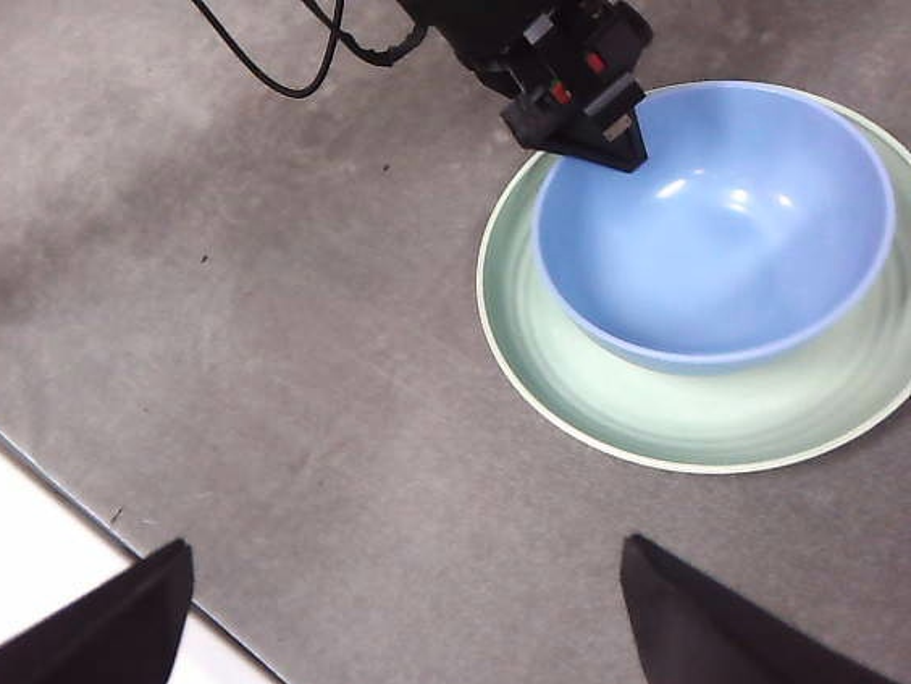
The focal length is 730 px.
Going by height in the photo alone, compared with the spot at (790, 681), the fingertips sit higher.
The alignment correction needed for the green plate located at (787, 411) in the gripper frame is 6.3 in to the right and 2.0 in down.
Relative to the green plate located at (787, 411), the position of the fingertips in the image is lower.
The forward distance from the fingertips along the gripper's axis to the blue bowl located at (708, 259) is 9.6 in.
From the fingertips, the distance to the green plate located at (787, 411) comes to 9.8 in.
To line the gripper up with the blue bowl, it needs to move 5.7 in to the right.
